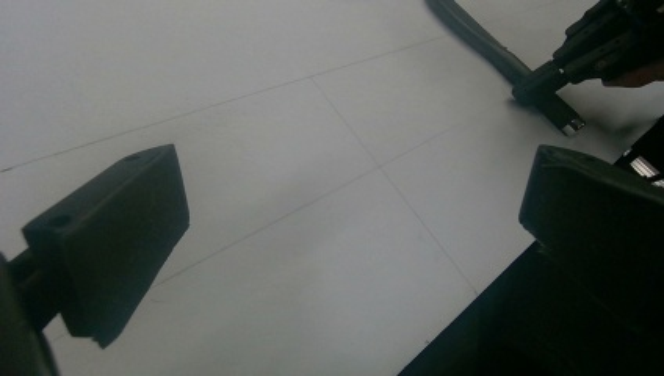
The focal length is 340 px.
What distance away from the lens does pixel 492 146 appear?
0.292 metres

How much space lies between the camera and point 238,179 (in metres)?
0.210

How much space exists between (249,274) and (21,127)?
0.150 m

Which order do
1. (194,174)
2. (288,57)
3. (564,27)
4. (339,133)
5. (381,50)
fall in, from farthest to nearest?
(564,27) > (381,50) > (288,57) > (339,133) > (194,174)

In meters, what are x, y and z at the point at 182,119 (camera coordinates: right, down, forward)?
(-0.096, -0.044, 0.218)

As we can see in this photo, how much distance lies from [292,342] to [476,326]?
0.380 ft

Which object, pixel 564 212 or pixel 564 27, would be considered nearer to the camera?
pixel 564 212

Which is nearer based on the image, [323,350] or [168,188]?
[168,188]

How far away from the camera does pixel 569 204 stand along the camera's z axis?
0.071 metres

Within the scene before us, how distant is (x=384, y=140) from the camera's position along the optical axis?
0.260 meters

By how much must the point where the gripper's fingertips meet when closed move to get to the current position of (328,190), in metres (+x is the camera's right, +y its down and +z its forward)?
(-0.007, 0.006, 0.117)

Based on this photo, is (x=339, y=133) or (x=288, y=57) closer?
(x=339, y=133)

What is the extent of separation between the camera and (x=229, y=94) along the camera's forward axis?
238 millimetres

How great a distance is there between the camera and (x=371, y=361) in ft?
0.596

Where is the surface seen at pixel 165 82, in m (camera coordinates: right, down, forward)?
(-0.113, -0.072, 0.228)

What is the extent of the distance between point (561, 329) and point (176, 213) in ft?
0.821

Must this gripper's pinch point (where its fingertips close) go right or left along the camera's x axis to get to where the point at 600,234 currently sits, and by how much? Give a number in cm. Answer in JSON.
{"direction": "right", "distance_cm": 4.7}

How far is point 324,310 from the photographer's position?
0.187 metres

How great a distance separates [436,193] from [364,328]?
0.112 metres

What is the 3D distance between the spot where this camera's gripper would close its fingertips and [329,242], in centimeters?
10.7

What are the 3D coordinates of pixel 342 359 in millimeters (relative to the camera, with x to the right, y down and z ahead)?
(5, 90, 178)

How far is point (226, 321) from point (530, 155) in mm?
280

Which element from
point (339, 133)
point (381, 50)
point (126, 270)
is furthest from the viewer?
point (381, 50)

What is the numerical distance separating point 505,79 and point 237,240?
31.1 cm

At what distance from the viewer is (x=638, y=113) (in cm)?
39.1

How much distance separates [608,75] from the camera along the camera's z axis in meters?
0.277

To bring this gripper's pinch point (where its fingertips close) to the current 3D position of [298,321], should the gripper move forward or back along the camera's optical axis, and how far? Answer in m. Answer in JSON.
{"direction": "forward", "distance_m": 0.072}
